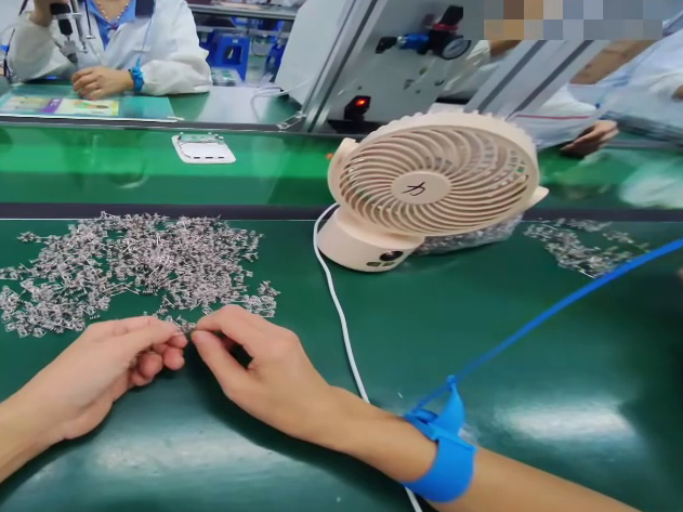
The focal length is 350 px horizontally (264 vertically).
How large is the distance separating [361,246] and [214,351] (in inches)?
8.52

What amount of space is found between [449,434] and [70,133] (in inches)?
38.85

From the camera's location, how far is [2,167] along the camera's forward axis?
0.63 m

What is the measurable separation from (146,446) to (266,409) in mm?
85

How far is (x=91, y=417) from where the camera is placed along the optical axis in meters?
0.17

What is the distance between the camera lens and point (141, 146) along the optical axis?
1015 millimetres

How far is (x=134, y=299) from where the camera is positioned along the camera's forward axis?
10.59 inches

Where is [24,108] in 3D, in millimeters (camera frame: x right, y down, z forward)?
(-573, -387, 478)

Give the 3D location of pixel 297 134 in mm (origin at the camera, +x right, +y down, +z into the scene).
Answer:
(-80, -328, 730)

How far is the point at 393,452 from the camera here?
0.23 metres

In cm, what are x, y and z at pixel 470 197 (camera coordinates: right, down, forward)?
(8.9, -6.1, 33.8)

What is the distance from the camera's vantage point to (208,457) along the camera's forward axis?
0.706ft

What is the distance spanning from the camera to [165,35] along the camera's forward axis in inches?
28.01

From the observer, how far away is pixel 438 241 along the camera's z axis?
1.554 feet

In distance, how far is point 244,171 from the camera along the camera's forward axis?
1.10 m
